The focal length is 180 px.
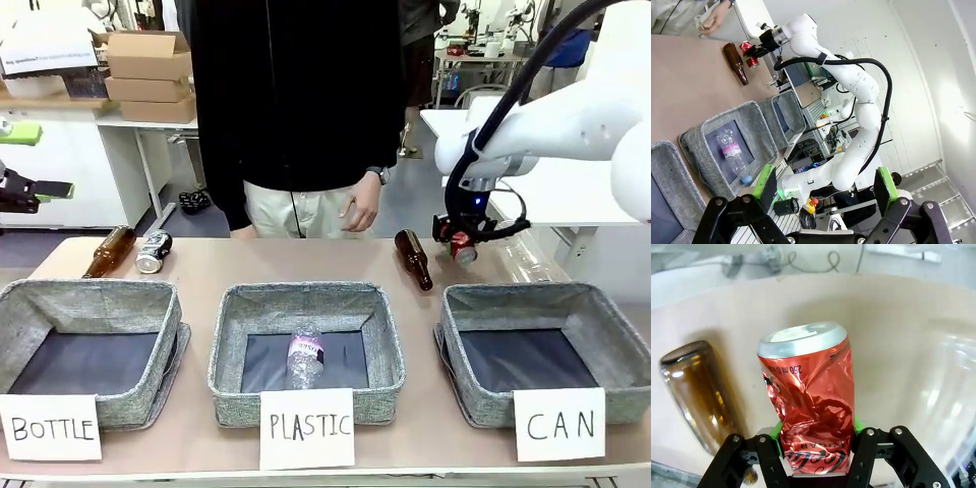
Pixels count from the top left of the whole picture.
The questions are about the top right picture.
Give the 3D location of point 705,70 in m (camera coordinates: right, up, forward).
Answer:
(-0.426, 0.233, 0.585)

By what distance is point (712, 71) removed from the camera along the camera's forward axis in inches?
24.53

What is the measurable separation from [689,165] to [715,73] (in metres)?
0.416

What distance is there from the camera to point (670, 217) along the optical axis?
0.275 meters

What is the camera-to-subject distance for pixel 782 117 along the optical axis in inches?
44.11

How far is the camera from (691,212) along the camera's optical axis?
12.22 inches

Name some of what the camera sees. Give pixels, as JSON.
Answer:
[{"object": "CAN basket", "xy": [799, 113]}, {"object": "red can", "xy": [754, 62]}]

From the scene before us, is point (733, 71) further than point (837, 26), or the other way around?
point (837, 26)

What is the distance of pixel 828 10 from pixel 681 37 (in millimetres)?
3639

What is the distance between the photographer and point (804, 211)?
2.768 feet

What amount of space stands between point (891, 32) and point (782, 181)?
3.863 metres

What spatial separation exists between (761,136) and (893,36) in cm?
381.1

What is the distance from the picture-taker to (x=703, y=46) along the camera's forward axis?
0.607m

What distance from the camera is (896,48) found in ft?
11.197

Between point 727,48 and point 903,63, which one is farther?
point 903,63

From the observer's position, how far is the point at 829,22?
3.396 metres

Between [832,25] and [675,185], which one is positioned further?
[832,25]

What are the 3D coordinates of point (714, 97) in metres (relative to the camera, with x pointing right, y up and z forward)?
(-0.373, 0.122, 0.589)
